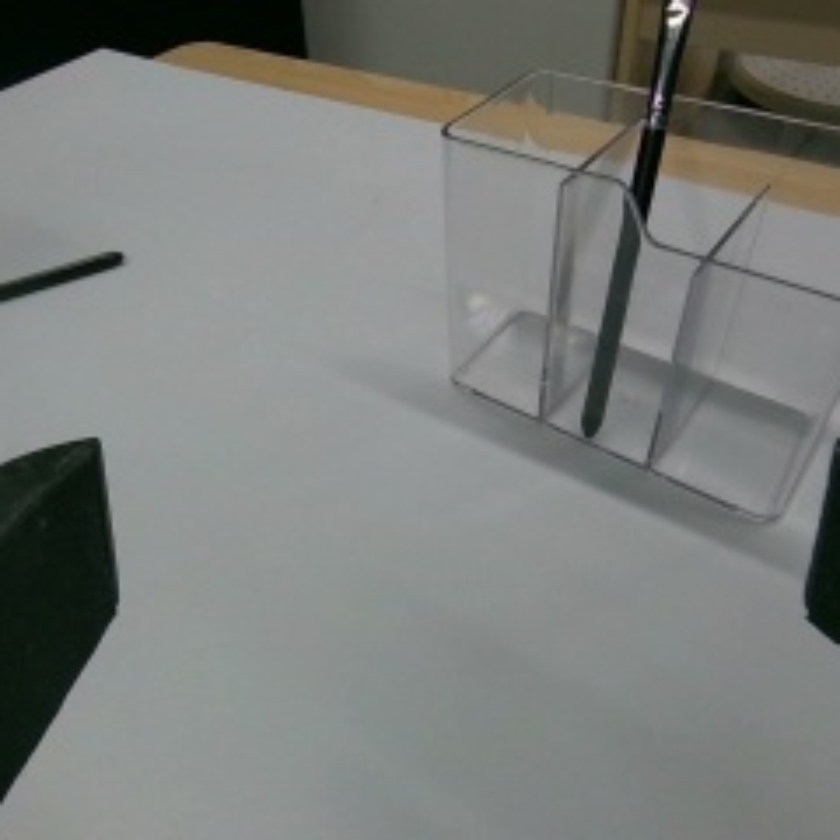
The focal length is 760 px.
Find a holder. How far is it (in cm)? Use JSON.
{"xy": [792, 208], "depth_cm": 23.4}
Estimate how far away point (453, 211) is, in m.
0.245
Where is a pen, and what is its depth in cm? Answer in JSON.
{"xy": [106, 260], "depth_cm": 37.6}
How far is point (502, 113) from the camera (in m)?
0.248
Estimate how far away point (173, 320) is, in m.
0.343
